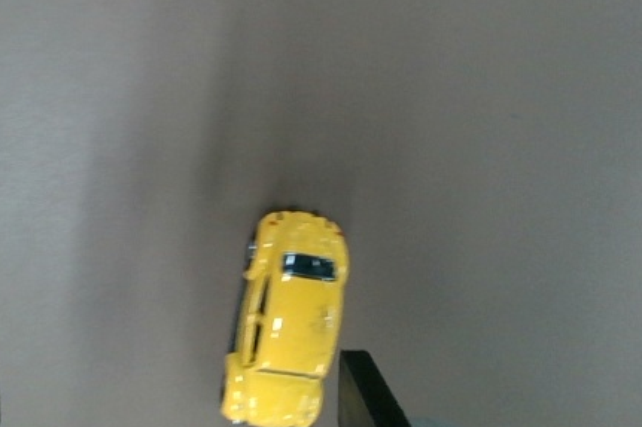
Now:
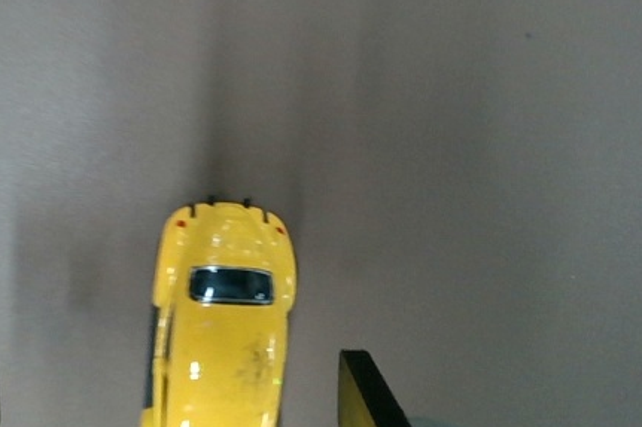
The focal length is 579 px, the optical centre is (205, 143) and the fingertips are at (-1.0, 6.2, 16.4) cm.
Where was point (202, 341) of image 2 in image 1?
[286, 301]
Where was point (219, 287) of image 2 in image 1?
[298, 266]
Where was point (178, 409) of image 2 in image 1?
[265, 347]
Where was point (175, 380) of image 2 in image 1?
[266, 326]
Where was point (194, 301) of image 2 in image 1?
[281, 274]
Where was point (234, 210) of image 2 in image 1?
[307, 217]
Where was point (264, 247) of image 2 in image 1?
[328, 243]
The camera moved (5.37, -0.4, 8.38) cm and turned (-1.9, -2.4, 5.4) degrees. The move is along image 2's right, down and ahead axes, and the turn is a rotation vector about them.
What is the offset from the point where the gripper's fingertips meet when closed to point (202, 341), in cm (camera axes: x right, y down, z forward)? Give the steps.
Same point in image 1: (286, 301)
Lens distortion: small
Corrected for the turn = (286, 301) rotated by (1.9, 2.4, -5.4) degrees = (324, 272)
Parallax in x = 324 - 202 = 122 px
Pixels from centre = 324 - 205 = 119 px
Depth = (focal length × move right - pixels from centre × move ahead) / parallax = (579 × 5.37 - 119 × 8.38) / 122 = (3109.23 - 997.22) / 122 = 2112.01 / 122 = 17.3 cm
Right of the camera = (x - centre x) × depth / focal length = (202 - 205) × 17.3 / 579 = -0.1 cm
Down from the camera = (y - centre y) × depth / focal length = (341 - 143) × 17.3 / 579 = 5.9 cm
Offset = (right, down, depth) - fingertips = (-0.1, 5.9, 17.3) - (-1.0, 6.2, 16.4) = (0.9, -0.3, 0.9) cm
Between the fingers? maybe
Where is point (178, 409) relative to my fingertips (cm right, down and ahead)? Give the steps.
Same point in image 1: (265, 347)
Lens distortion: small
Corrected for the turn = (265, 347) rotated by (1.9, 2.4, -5.4) degrees = (307, 319)
Parallax in x = 307 - 178 = 129 px
Pixels from centre = 307 - 205 = 102 px
Depth = (focal length × move right - pixels from centre × move ahead) / parallax = (579 × 5.37 - 102 × 8.38) / 129 = (3109.23 - 854.76) / 129 = 2254.47 / 129 = 17.5 cm
Right of the camera = (x - centre x) × depth / focal length = (178 - 205) × 17.5 / 579 = -0.8 cm
Down from the camera = (y - centre y) × depth / focal length = (409 - 143) × 17.5 / 579 = 8.0 cm
Offset = (right, down, depth) - fingertips = (-0.8, 8.0, 17.5) - (-1.0, 6.2, 16.4) = (0.2, 1.8, 1.1) cm
Between the fingers? no
